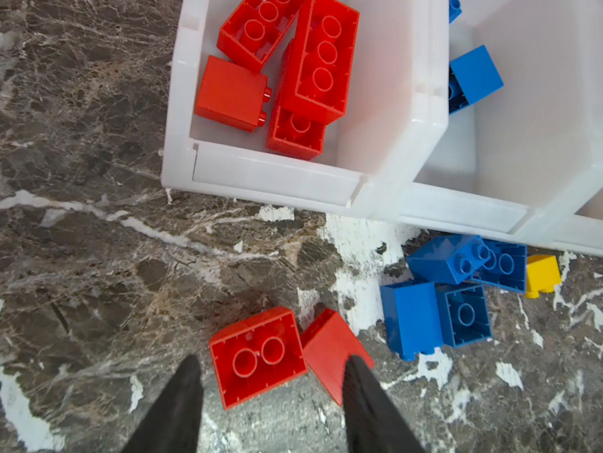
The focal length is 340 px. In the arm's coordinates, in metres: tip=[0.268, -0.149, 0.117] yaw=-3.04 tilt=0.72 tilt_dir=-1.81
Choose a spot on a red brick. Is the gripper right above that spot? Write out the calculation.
Red brick: at (254, 356)
Where the gripper would land: (213, 314)
Error right in the picture ~ 0.020 m
Error up in the picture ~ -0.018 m
Picture right, in the arm's axes = (cos(yaw), sin(yaw)) = (cos(-3.04), sin(-3.04)) = (-0.995, -0.101)
Picture up, in the arm's axes = (-sin(yaw), cos(yaw)) = (0.101, -0.995)
Move = error right * picture right + error up * picture up = 0.020 * (-0.995, -0.101) + (-0.018) * (0.101, -0.995) = (-0.022, 0.016) m
Goal = tip + move = (0.268, -0.149) + (-0.022, 0.016) = (0.246, -0.133) m
Length of the move = sqrt((-0.022)**2 + 0.016**2) = 0.027 m
Lined up (within 0.02 m)? 0.027 >= 0.02, so no
